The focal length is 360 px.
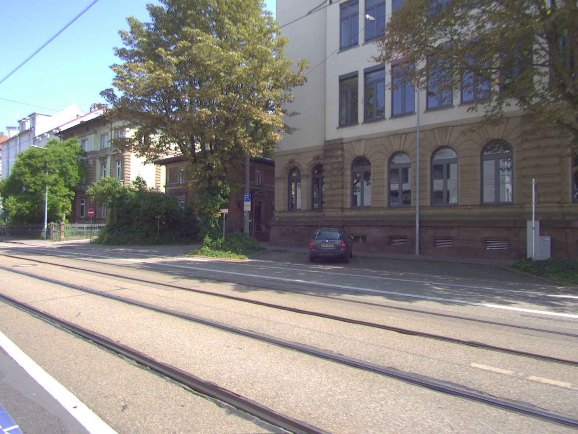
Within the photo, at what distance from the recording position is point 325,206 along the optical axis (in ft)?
72.3

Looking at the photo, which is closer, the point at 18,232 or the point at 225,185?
the point at 225,185

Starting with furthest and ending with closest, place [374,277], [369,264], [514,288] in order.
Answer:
[369,264]
[374,277]
[514,288]

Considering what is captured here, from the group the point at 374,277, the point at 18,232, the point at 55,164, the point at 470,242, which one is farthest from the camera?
the point at 18,232

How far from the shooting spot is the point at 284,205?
25.1m

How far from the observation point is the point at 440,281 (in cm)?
1005

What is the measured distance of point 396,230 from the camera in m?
19.4

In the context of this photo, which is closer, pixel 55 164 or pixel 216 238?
pixel 216 238

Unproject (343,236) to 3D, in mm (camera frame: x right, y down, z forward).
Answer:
(2236, 764, 14954)

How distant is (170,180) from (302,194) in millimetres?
14881

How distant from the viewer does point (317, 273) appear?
11.2 m

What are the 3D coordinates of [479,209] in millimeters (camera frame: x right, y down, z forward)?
(8865, -345, 17322)

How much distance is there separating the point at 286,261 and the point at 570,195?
1197 cm

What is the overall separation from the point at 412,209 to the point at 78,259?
15.8 metres

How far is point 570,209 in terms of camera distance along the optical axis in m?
15.4

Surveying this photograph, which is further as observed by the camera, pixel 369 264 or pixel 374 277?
pixel 369 264

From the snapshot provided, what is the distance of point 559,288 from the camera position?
931 cm

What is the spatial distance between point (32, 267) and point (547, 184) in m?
19.8

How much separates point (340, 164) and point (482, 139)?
729 cm

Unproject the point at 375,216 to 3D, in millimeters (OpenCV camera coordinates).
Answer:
(4751, -51, 20171)

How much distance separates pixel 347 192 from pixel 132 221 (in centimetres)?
1605

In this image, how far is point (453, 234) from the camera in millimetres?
17758

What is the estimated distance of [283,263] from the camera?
15.3 m
